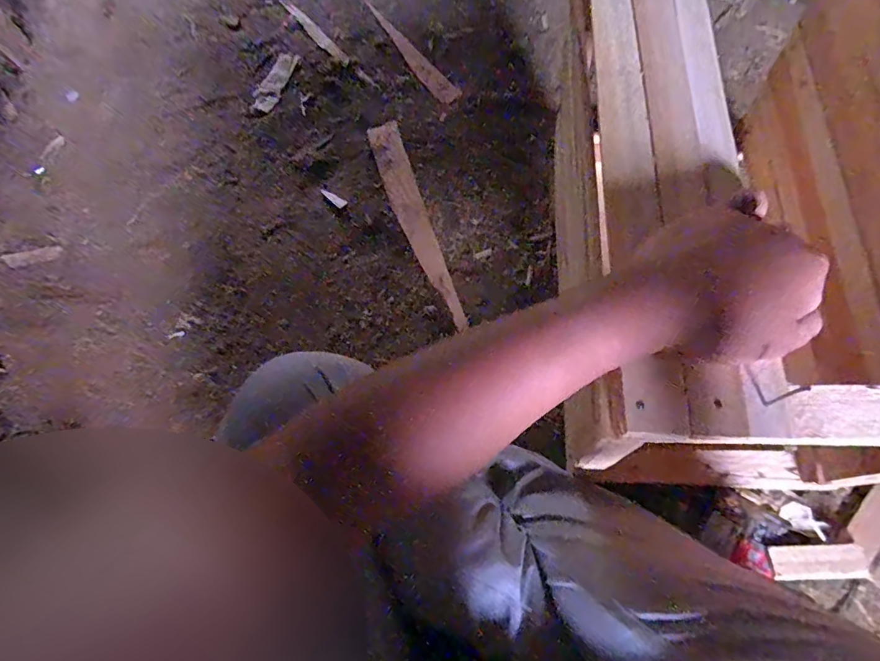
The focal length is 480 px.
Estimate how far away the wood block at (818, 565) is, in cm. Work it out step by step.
Edges: (771, 564), (869, 561)
Physical size ≈ 11.3 cm
Apparent size = sqrt((869 - 771)^2 + (564 - 561)^2) = 98 px
Depth = focal length * physical size / apparent size = 480 * 11.3 / 98 = 55.3 cm
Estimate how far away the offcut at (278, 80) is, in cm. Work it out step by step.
Edges: (292, 54), (257, 113)
Physical size ≈ 12.5 cm
Apparent size = sqrt((292 - 257)^2 + (113 - 54)^2) = 69 px
Depth = focal length * physical size / apparent size = 480 * 12.5 / 69 = 87.0 cm
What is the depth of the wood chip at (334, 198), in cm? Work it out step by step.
Edges: (320, 191), (347, 206)
Physical size ≈ 5.1 cm
Apparent size = sqrt((347 - 320)^2 + (206 - 191)^2) = 31 px
Depth = focal length * physical size / apparent size = 480 * 5.1 / 31 = 79.0 cm
